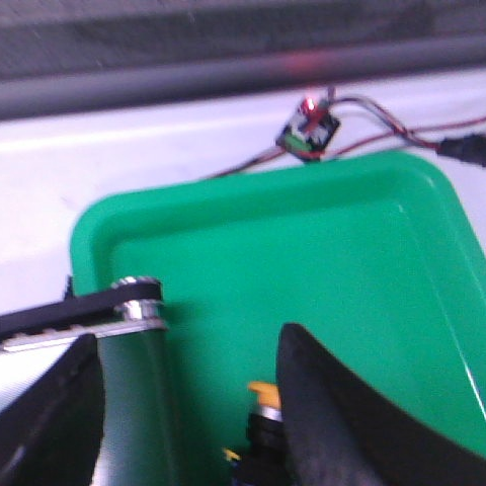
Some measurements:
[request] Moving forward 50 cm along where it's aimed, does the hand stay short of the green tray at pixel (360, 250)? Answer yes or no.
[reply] No
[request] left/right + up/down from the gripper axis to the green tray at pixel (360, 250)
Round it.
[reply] Right: 12 cm, then down: 6 cm
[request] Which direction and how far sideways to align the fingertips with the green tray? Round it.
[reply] Right: 12 cm
